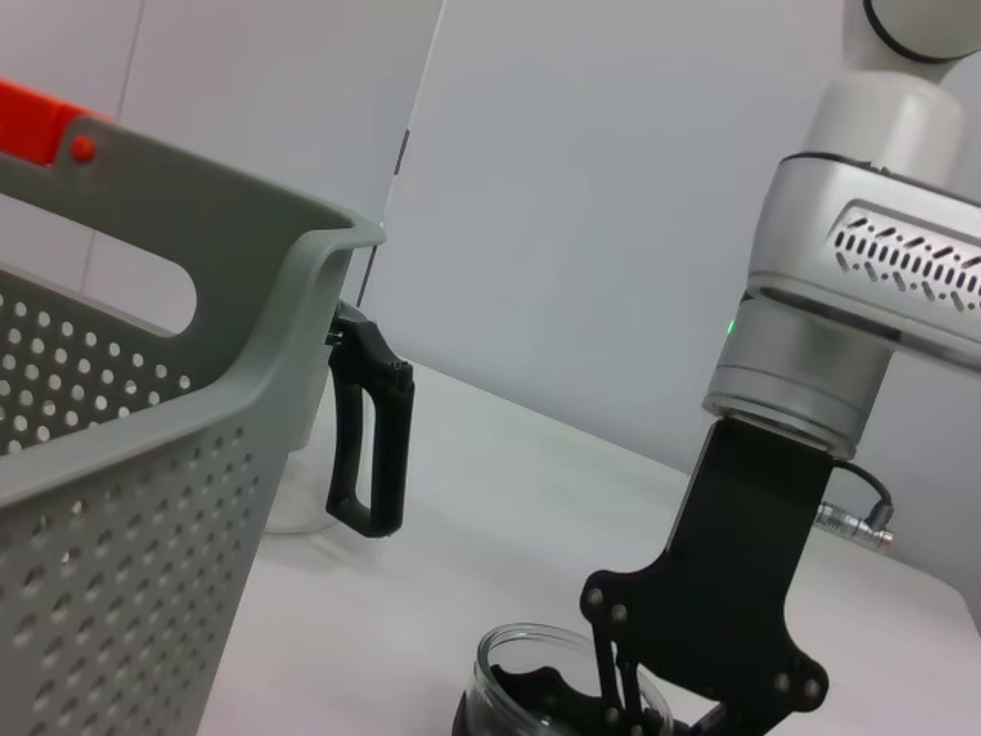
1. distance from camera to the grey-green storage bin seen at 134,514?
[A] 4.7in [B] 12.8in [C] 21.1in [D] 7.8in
[D] 7.8in
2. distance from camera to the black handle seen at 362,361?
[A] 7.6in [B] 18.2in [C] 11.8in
[B] 18.2in
